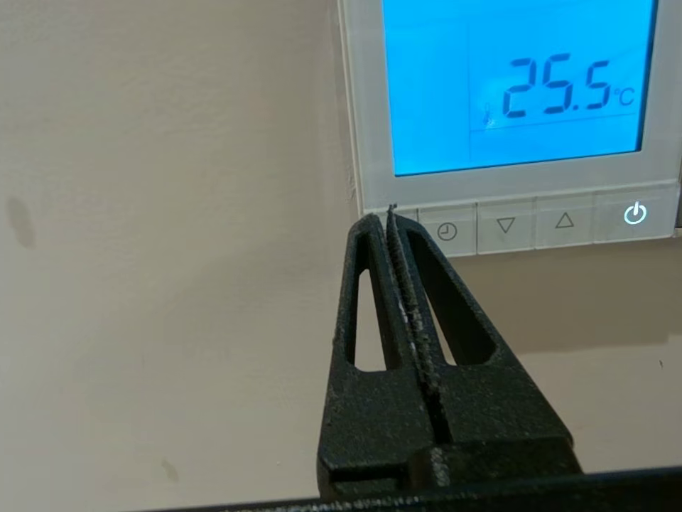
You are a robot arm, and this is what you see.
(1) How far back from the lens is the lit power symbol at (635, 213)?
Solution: About 0.121 m
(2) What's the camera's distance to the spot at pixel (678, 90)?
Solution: About 0.111 m
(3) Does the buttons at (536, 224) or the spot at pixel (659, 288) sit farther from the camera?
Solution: The spot at pixel (659, 288)
